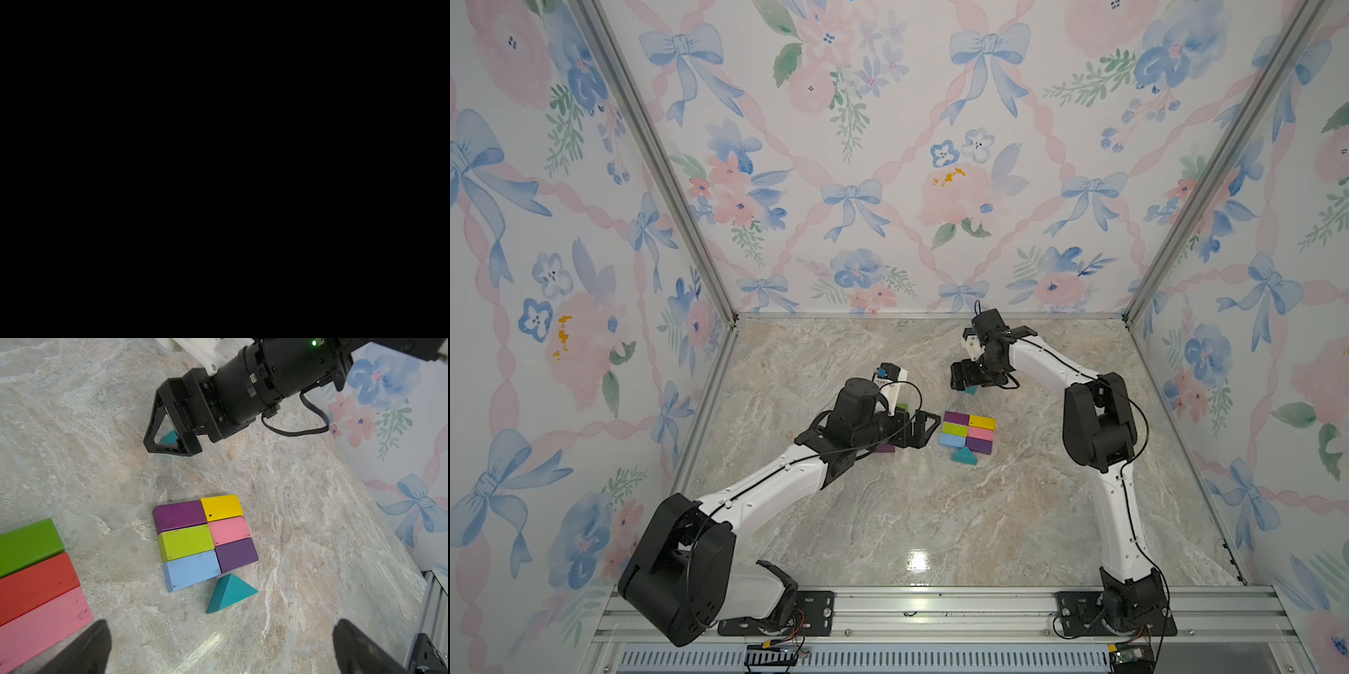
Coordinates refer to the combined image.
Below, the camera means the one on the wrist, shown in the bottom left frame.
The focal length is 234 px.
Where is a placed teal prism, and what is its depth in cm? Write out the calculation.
Pixel: (229, 592)
Edges: (220, 577), (233, 604)
Size in pixels = √((233 - 220)² + (604 - 577)²) = 30 px
Real size ≈ 3.1 cm
Depth = focal length × real size / size in pixels = 234 × 3.1 / 30 = 24.2 cm
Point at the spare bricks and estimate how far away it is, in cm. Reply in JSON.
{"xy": [23, 590], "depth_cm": 17.6}
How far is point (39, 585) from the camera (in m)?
0.18
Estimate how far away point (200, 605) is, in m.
0.26
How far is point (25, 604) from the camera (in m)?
0.17
